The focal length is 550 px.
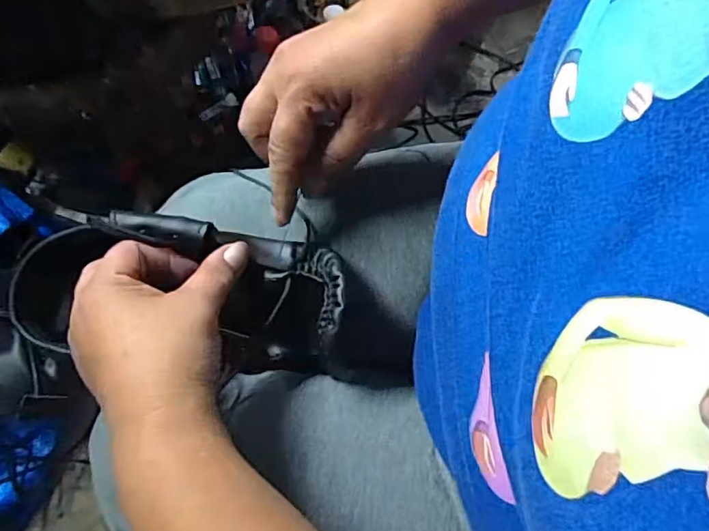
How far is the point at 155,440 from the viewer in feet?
0.729

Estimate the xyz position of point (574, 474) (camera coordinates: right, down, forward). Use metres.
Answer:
(0.054, 0.051, 0.134)

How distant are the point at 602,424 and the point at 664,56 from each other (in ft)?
0.311

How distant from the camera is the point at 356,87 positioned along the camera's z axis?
271mm

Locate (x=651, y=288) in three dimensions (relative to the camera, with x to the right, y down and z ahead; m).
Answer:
(0.072, 0.006, 0.133)

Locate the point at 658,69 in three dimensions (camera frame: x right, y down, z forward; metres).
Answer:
(0.079, -0.051, 0.142)

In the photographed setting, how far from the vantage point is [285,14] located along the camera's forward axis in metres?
0.722

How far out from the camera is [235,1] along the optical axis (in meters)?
0.527

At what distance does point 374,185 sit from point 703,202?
0.761 feet

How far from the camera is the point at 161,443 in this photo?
221mm

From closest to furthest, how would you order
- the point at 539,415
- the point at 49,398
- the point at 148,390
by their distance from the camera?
the point at 539,415, the point at 148,390, the point at 49,398

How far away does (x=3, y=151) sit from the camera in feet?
2.341

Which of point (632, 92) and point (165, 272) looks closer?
point (632, 92)

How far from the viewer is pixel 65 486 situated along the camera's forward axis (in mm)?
688

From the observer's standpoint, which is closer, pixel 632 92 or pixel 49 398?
pixel 632 92

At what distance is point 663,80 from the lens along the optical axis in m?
0.141

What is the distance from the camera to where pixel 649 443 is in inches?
4.70

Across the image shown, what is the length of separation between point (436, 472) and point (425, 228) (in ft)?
0.465

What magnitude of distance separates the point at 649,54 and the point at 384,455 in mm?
234

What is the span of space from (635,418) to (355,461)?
202 millimetres

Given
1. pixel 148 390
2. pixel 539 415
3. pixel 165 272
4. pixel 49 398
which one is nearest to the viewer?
pixel 539 415

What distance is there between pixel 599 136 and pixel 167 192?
2.340 ft

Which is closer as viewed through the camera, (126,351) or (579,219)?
(579,219)
